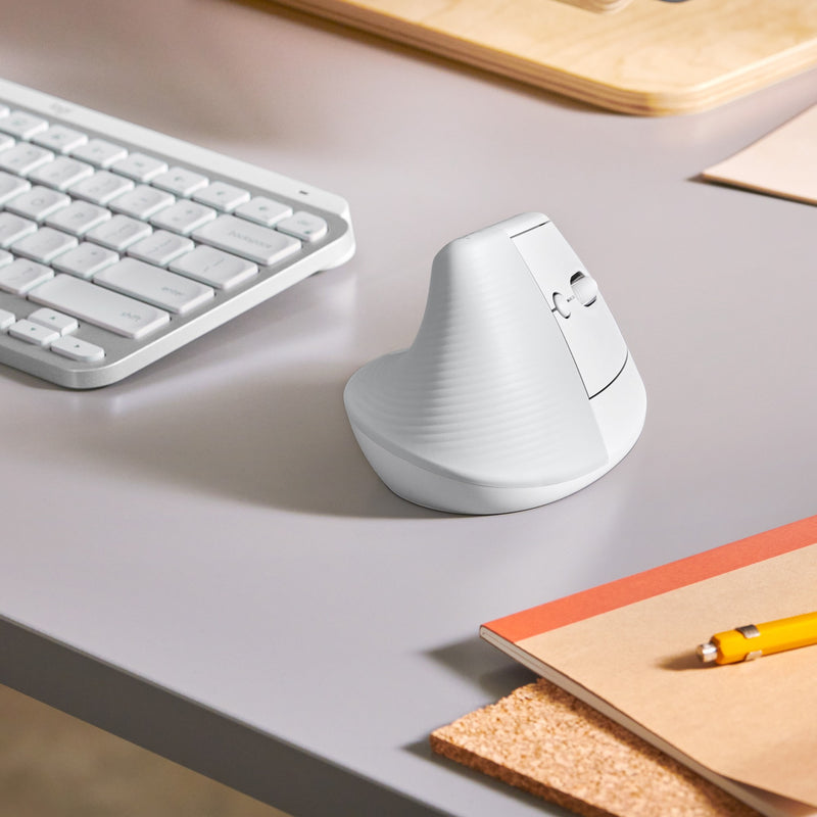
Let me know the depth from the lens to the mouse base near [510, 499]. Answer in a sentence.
In camera coordinates, the mouse base near [510, 499] has a depth of 57.4 cm.

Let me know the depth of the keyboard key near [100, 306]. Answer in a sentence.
In camera coordinates, the keyboard key near [100, 306] has a depth of 65.1 cm.

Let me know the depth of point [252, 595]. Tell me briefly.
In camera coordinates, point [252, 595] has a depth of 55.3 cm.

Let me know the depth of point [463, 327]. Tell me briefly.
In camera coordinates, point [463, 327] has a depth of 57.0 cm.

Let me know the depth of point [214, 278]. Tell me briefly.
In camera coordinates, point [214, 278] has a depth of 66.5 cm.

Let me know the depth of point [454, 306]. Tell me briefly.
In camera coordinates, point [454, 306] has a depth of 57.0 cm.

